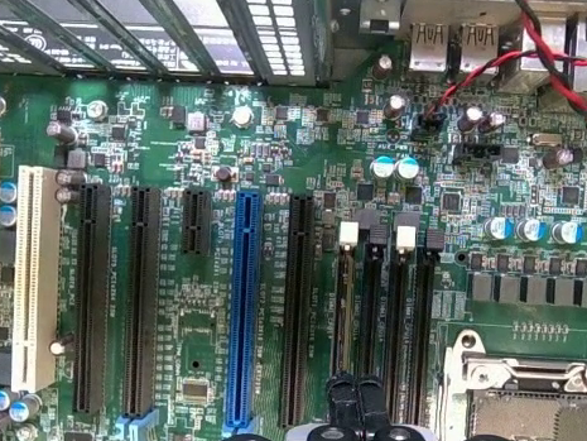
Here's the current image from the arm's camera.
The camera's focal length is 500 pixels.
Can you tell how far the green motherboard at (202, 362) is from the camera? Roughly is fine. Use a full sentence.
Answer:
Relative to the camera, the green motherboard at (202, 362) sits at a depth of 20 centimeters.
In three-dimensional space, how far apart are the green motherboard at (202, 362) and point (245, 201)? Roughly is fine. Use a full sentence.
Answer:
The distance of the green motherboard at (202, 362) from point (245, 201) is about 7 centimeters.
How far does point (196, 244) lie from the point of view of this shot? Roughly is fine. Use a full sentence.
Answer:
The distance from the camera to point (196, 244) is 19 centimeters.
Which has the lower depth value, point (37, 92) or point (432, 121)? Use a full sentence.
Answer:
Of point (37, 92) and point (432, 121), the lower depth value goes to point (432, 121).
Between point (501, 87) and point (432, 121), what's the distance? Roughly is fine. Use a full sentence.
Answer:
Point (501, 87) and point (432, 121) sit about 3 centimeters from each other.
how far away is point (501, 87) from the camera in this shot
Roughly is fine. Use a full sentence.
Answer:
The camera sees point (501, 87) at a depth of 19 centimeters.
